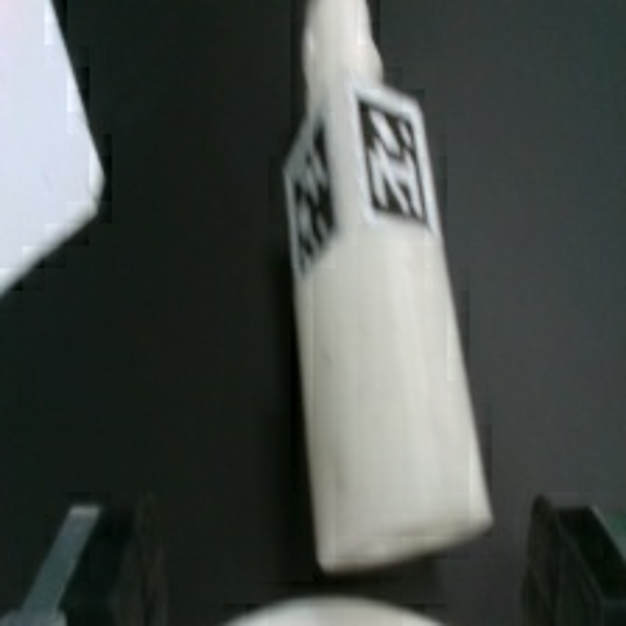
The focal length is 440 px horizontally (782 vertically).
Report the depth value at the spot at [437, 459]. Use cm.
9.4 centimetres from the camera.
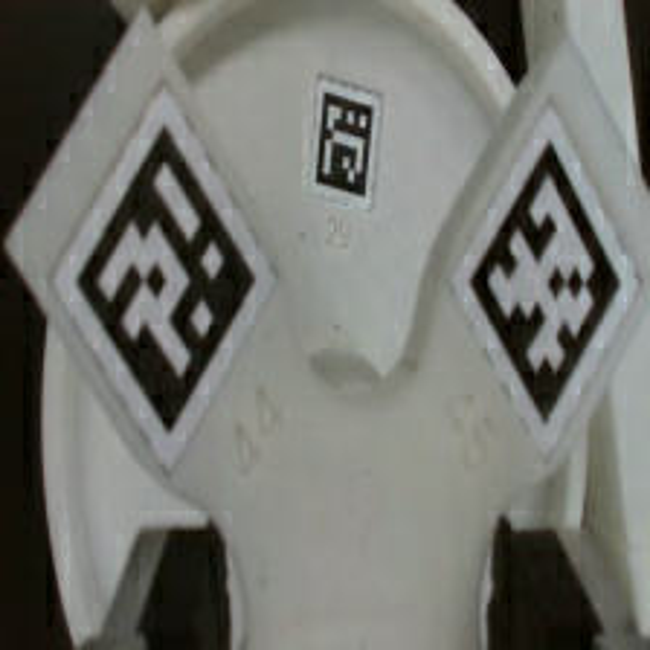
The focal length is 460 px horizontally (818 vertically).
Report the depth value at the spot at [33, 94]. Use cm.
17.6 centimetres from the camera.
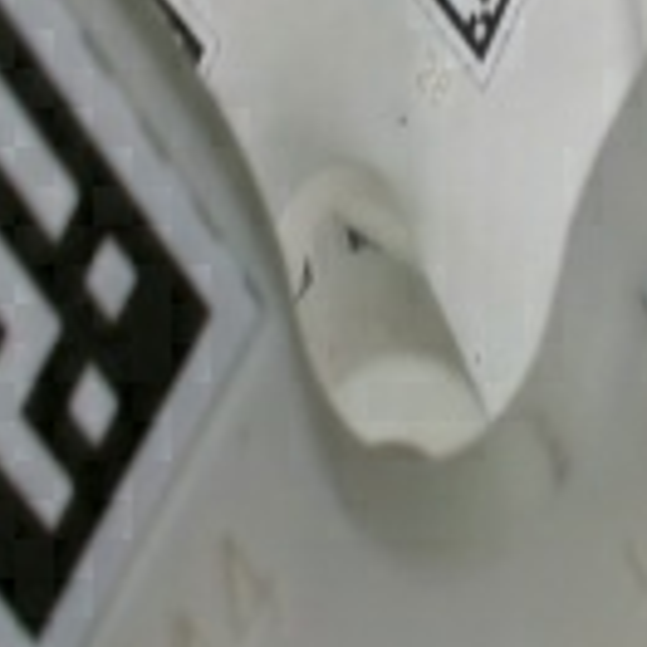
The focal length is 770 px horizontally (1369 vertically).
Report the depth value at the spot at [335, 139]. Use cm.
21.6 centimetres from the camera.
